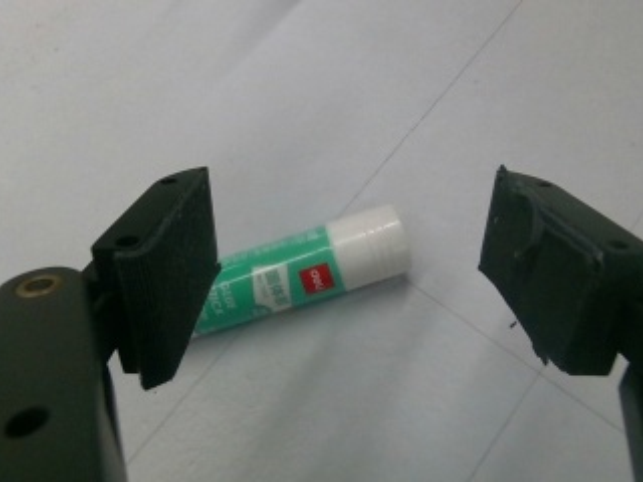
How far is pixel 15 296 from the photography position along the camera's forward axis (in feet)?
0.230

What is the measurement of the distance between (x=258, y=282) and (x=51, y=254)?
0.373ft

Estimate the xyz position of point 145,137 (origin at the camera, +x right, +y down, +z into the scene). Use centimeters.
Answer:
(-8.8, -5.2, 21.8)

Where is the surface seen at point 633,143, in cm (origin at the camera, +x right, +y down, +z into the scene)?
(12.5, -3.9, 17.3)

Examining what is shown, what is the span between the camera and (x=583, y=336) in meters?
0.078

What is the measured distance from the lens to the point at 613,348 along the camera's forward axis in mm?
79

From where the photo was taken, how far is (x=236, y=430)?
0.521 ft

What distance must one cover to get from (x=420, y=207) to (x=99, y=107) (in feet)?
0.581

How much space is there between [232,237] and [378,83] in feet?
0.328

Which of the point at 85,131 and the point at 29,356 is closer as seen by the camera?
the point at 29,356

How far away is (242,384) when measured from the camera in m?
0.165

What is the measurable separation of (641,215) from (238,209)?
16.1cm

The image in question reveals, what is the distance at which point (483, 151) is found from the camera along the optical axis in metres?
0.184

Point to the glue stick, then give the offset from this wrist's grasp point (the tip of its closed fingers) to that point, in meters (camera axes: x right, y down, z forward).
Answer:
(314, 276), offset (-0.007, 0.017, 0.045)

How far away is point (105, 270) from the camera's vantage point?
0.248 feet

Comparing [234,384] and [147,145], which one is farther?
[147,145]

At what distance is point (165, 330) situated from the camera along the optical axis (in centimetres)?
8.1

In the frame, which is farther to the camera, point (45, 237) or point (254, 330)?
point (45, 237)
